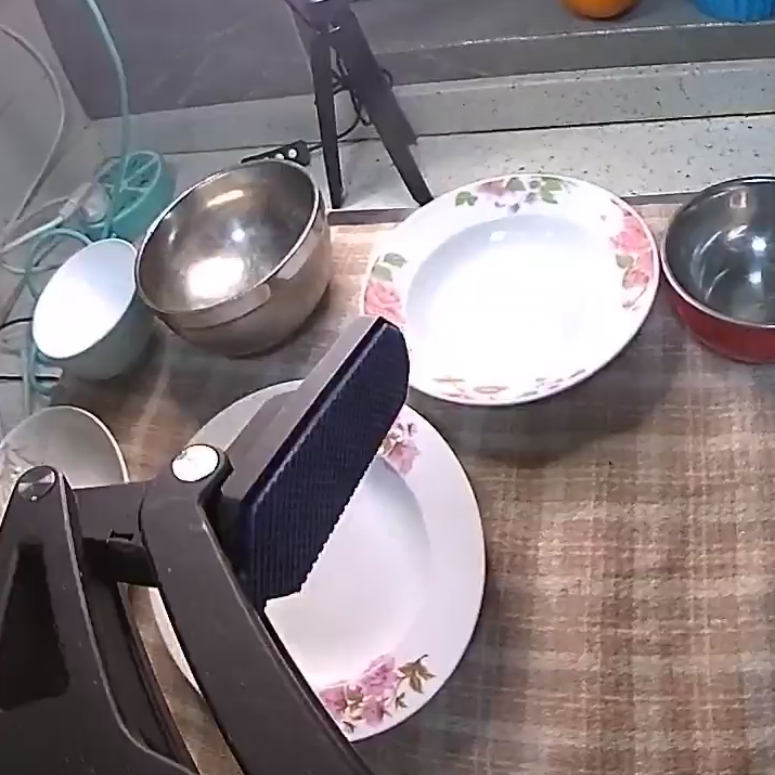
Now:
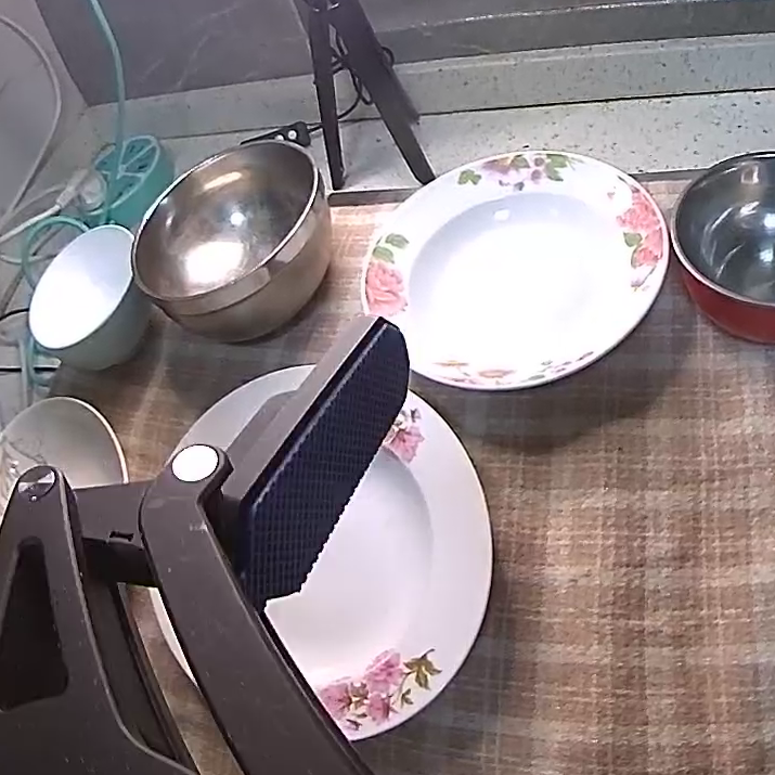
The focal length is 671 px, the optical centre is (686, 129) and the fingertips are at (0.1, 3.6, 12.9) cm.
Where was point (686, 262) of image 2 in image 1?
[676, 285]
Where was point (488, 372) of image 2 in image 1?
[483, 388]
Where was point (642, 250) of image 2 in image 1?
[633, 272]
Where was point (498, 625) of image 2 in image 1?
[491, 632]
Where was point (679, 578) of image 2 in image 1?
[667, 589]
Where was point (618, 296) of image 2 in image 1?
[610, 316]
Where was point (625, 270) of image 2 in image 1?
[617, 291]
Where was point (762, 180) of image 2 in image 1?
[750, 204]
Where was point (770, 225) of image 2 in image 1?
[758, 249]
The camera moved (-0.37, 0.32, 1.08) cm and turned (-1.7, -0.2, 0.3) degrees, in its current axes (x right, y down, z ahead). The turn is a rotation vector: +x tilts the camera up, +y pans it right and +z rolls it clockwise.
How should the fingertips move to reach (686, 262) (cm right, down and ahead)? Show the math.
Match in image 1: (676, 285)
Lens distortion: small
Without the rotation = (676, 285) rotated by (1.7, 0.2, -0.3) degrees = (679, 264)
Disparity in x = 679 - 686 = -7 px, too small to triangulate
Depth ~ 32.5 cm
Right of the camera ~ 0.0 cm
Down from the camera ~ 6.6 cm
Offset = (right, down, depth) - fingertips = (0.0, 6.6, 32.5) - (0.1, 3.6, 12.9) = (-0.1, 3.0, 19.6) cm
If I closed now, would that point be between the fingertips? no
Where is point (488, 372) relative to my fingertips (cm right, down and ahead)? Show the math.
Match in image 1: (483, 388)
Lens distortion: too large to triangulate
Depth ~ 32.7 cm
Right of the camera ~ -10.5 cm
Down from the camera ~ 12.9 cm
Offset = (right, down, depth) - fingertips = (-10.5, 12.9, 32.7) - (0.1, 3.6, 12.9) = (-10.6, 9.3, 19.8) cm
If I closed now, would that point be between the fingertips? no
